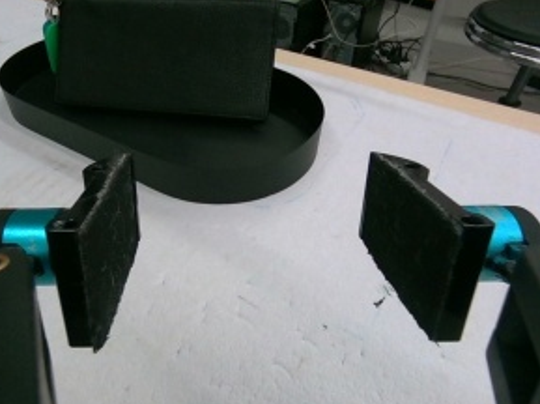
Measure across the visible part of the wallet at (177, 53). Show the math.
Actual size ≈ 18.2 cm
Edge pixels: (59, 47), (273, 59)
Size in pixels = √((273 - 59)² + (59 - 47)²) = 214 px
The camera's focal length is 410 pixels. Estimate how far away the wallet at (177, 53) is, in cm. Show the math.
Depth = focal length · actual size / size in pixels = 410 · 18.2 / 214 = 34.9 cm
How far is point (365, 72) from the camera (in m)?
0.437
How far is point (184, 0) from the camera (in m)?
0.323
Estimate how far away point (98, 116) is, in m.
0.352
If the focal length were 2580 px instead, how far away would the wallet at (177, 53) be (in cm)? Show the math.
Depth = focal length · actual size / size in pixels = 2580 · 18.2 / 214 = 219.4 cm
